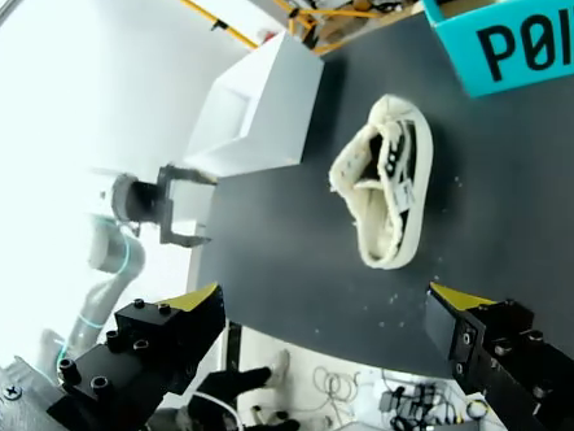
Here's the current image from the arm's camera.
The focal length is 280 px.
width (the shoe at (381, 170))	13.4 cm
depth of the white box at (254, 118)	50.1 cm
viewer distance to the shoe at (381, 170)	32.3 cm
